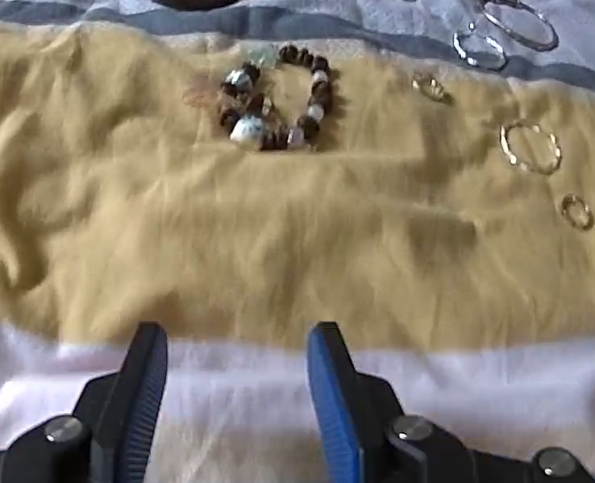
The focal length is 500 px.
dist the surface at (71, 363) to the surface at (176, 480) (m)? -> 0.057 meters
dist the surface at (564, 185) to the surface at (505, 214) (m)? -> 0.064 meters
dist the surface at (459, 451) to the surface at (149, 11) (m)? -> 0.267 meters
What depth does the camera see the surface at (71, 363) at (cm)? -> 15.2 centimeters
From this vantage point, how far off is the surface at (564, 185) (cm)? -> 25.2 centimeters
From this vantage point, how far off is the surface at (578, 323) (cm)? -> 19.6 centimeters
